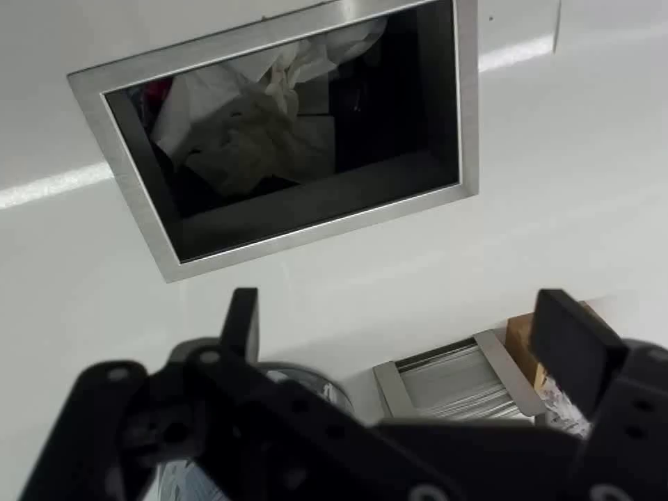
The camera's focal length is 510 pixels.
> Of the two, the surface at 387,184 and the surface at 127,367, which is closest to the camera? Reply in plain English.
The closer one is the surface at 127,367.
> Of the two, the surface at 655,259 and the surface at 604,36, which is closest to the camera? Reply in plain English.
The closer one is the surface at 604,36.
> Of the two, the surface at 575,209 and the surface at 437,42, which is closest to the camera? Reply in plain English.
The closer one is the surface at 437,42.
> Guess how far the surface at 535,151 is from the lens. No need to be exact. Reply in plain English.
Maybe 18 inches.
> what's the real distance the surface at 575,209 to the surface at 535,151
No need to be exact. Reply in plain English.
About 4 inches, straight-line.
